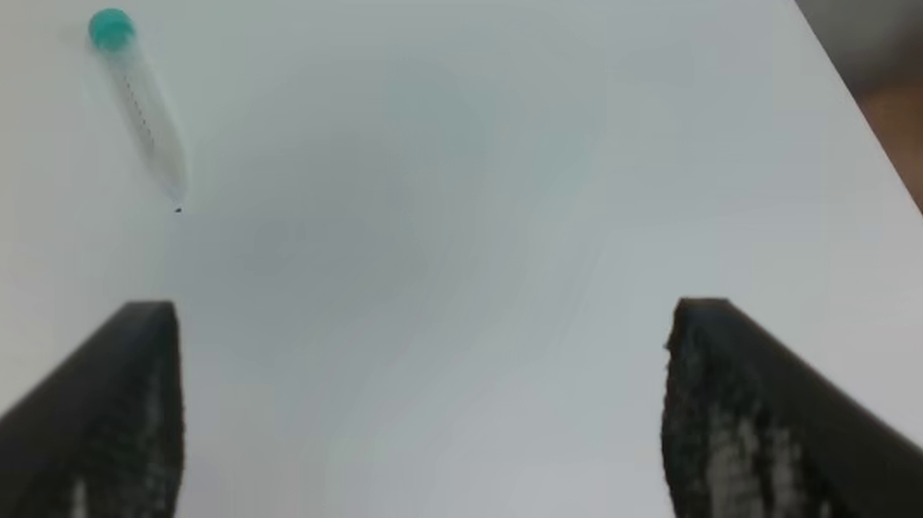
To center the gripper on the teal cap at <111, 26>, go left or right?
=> left
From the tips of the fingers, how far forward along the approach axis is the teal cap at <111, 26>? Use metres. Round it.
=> 0.42
